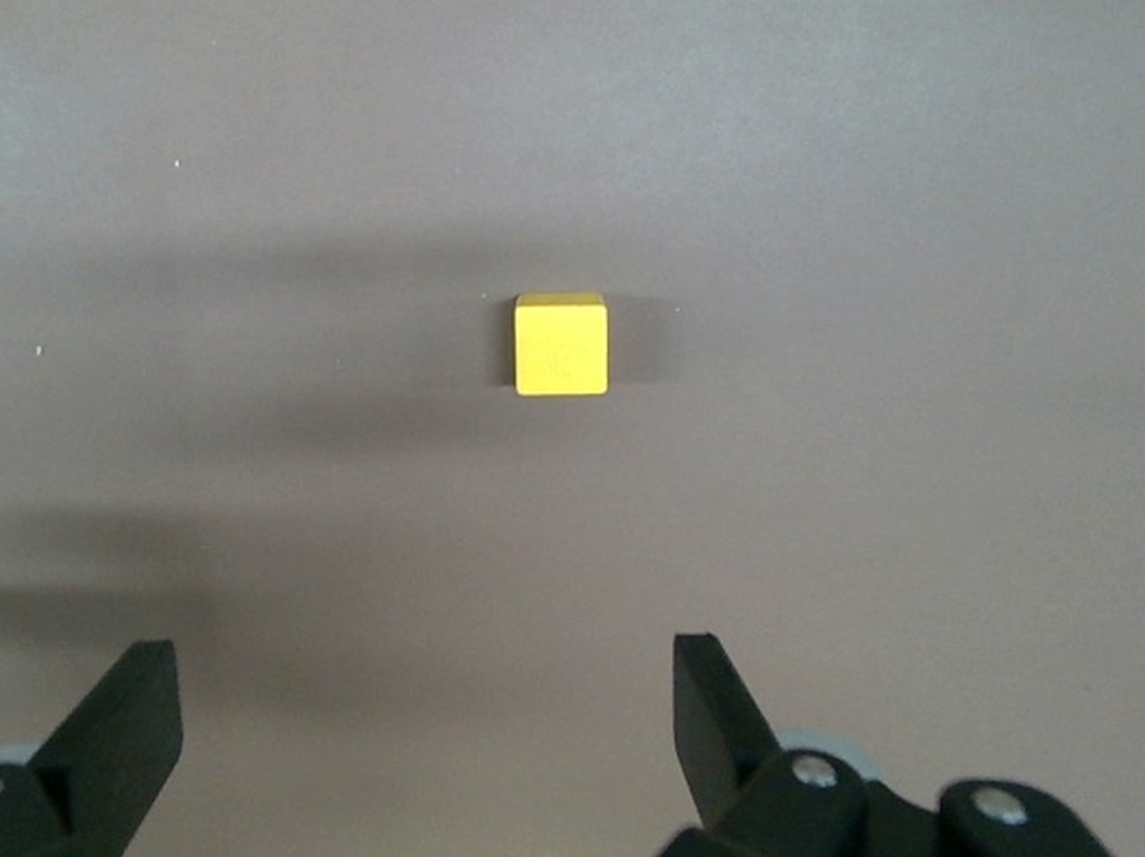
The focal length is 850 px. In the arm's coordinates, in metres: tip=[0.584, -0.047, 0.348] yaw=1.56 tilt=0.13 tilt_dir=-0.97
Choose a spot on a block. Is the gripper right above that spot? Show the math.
Block: at (562, 346)
Spot straight below the gripper: (515, 346)
Error right in the picture ≈ 0.026 m
Error up in the picture ≈ 0.000 m
Picture right, in the arm's axes = (cos(yaw), sin(yaw)) = (cos(1.56), sin(1.56)) = (0.011, 1.000)
Picture up, in the arm's axes = (-sin(yaw), cos(yaw)) = (-1.000, 0.011)
Move = error right · picture right + error up · picture up = 0.026 · (0.011, 1.000) + 0.000 · (-1.000, 0.011) = (0.000, 0.026) m
Target = tip + move = (0.584, -0.047) + (0.000, 0.026) = (0.584, -0.021) m
Length of the move = √(0.000² + 0.026²) = 0.026 m
Lined up (within 0.02 m)? 0.026 ≥ 0.02, so no
